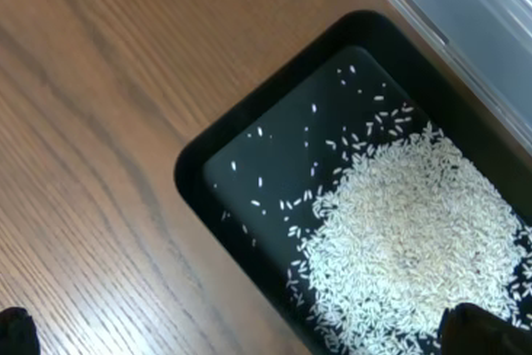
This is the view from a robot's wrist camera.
What's the horizontal offset of the black tray located at (359, 63) from the tool tip in this view?
[1] 9.4cm left
[2] 9.4cm right
2
I need the approach-axis distance from the fingertips to the black tray located at (359, 63).
[1] 28.5cm
[2] 48.4cm
1
